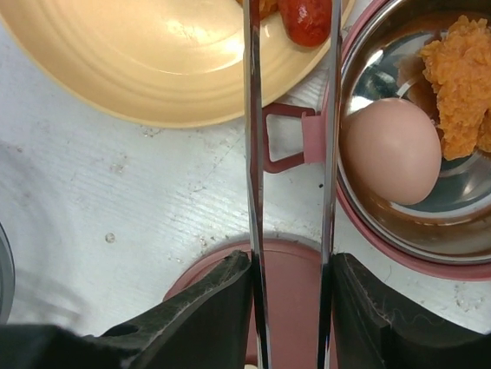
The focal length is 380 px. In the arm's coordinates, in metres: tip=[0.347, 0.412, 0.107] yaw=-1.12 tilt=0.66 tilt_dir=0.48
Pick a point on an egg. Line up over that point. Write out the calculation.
Egg: pixel (390, 142)
Where the gripper would land: (295, 205)
Error right in the picture ≈ 0.049 m
Error up in the picture ≈ 0.041 m
Picture right, in the arm's axes = (cos(yaw), sin(yaw)) = (cos(-1.12), sin(-1.12)) = (0.436, -0.900)
Picture up, in the arm's axes = (-sin(yaw), cos(yaw)) = (0.900, 0.436)
Move = error right × picture right + error up × picture up = 0.049 × (0.436, -0.900) + 0.041 × (0.900, 0.436) = (0.058, -0.026) m
Target = tip + move = (0.347, 0.412) + (0.058, -0.026) = (0.405, 0.386) m
Length of the move = √(0.058² + (-0.026)²) = 0.064 m
Lined up before the move (within 0.02 m)? 0.064 ≥ 0.02, so no
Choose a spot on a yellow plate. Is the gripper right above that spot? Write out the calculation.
Yellow plate: pixel (142, 56)
Where the gripper would land: (295, 205)
Error right in the picture ≈ -0.088 m
Error up in the picture ≈ 0.089 m
Picture right, in the arm's axes = (cos(yaw), sin(yaw)) = (cos(-1.12), sin(-1.12)) = (0.436, -0.900)
Picture up, in the arm's axes = (-sin(yaw), cos(yaw)) = (0.900, 0.436)
Move = error right × picture right + error up × picture up = -0.088 × (0.436, -0.900) + 0.089 × (0.900, 0.436) = (0.042, 0.118) m
Target = tip + move = (0.347, 0.412) + (0.042, 0.118) = (0.389, 0.530) m
Length of the move = √(0.042² + 0.118²) = 0.125 m
Lined up (within 0.02 m)? 0.125 ≥ 0.02, so no
